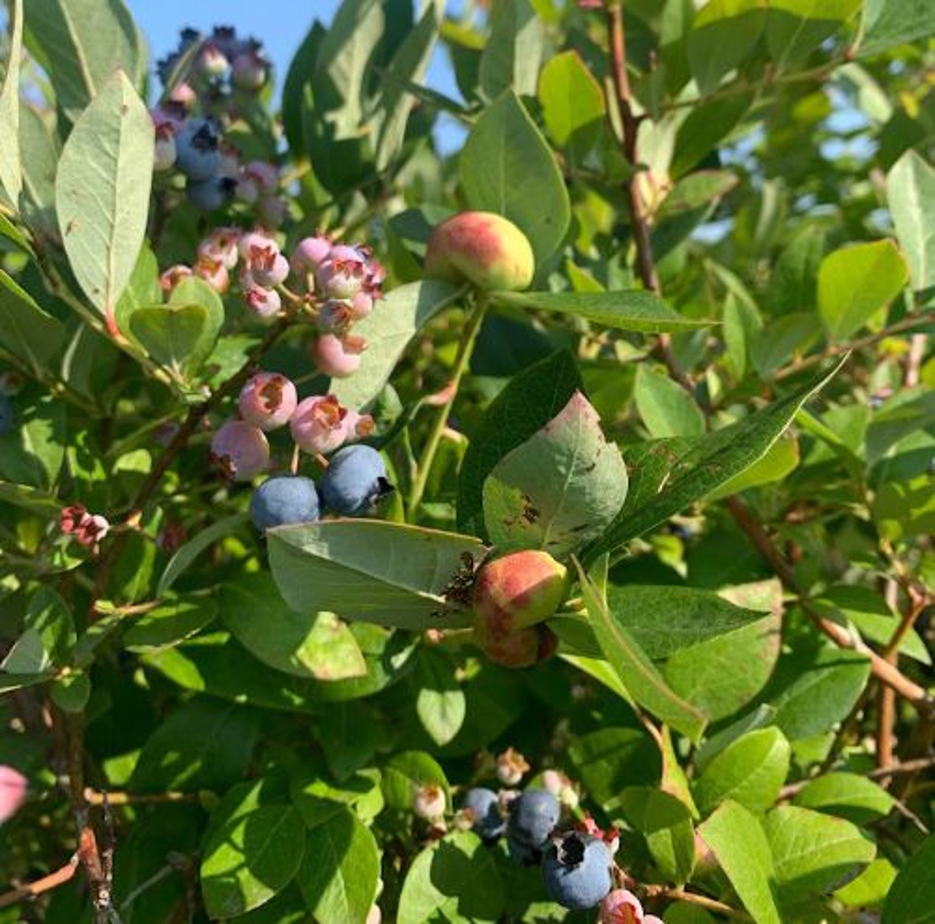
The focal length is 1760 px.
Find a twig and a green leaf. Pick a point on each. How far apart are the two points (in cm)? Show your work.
Twig: pixel (447, 403), depth ≈ 33.6 cm
Green leaf: pixel (709, 466), depth ≈ 26.8 cm
Offset in the image plane ≈ 4.2 cm
Depth offset = 33.6 - 26.8 = 6.8 cm
Total distance = √(offset in the image plane² + depth offset²) = √(4.2² + 6.8²) = 8.0 cm
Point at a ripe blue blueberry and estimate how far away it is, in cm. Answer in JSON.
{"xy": [578, 870], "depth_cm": 31.1}
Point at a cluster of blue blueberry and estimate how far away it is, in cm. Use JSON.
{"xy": [545, 844], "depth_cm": 33.7}
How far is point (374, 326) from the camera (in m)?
0.32
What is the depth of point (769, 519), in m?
0.39
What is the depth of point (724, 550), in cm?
40.4
